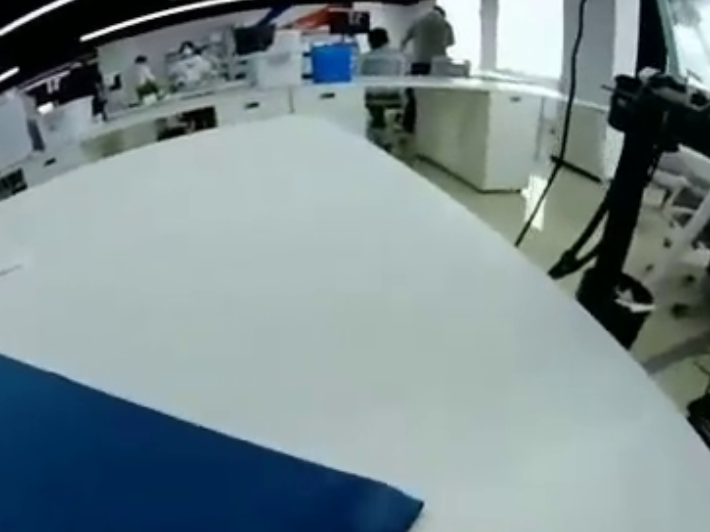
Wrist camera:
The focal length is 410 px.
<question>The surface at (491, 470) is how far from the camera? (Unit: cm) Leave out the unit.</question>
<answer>13.6</answer>
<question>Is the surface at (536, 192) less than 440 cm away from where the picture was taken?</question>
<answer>yes</answer>
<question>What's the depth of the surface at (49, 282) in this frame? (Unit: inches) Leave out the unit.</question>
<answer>11.9</answer>
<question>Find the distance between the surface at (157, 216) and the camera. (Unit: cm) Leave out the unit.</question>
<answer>40.2</answer>
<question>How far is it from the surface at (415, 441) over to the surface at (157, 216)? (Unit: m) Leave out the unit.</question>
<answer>0.364</answer>
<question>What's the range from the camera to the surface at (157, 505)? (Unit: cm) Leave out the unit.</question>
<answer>11.8</answer>
